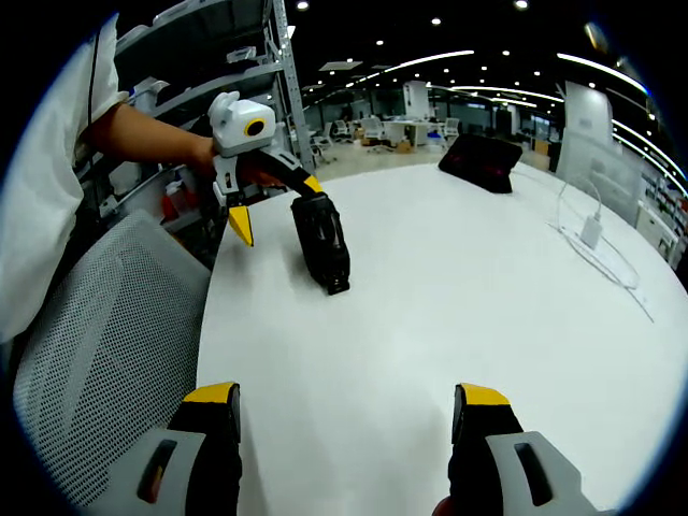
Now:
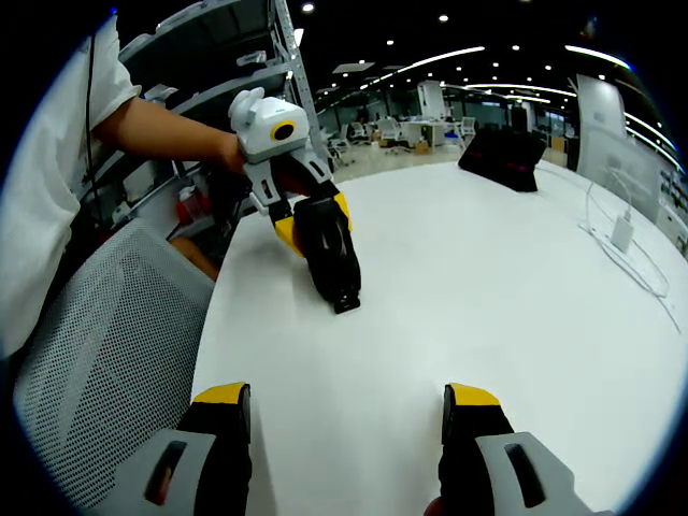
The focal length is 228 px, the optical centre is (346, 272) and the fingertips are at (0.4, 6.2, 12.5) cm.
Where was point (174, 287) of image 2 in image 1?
[173, 277]
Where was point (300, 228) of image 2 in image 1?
[299, 221]
